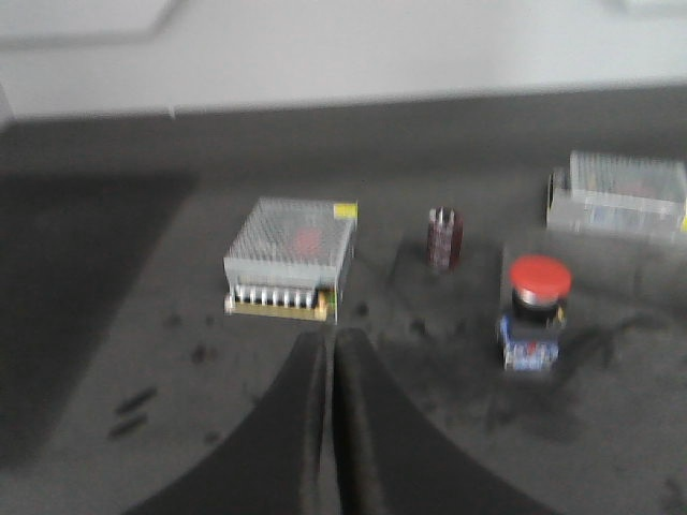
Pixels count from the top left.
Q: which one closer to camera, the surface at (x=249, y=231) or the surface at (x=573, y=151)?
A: surface at (x=249, y=231)
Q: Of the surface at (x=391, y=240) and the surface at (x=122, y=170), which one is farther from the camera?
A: surface at (x=122, y=170)
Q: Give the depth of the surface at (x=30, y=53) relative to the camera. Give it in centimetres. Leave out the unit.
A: 81.6
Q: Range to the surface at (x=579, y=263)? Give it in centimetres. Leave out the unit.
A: 48.6
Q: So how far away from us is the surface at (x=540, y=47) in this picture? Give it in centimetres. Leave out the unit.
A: 86.7
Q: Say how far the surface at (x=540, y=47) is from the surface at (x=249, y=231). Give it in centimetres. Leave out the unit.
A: 63.9
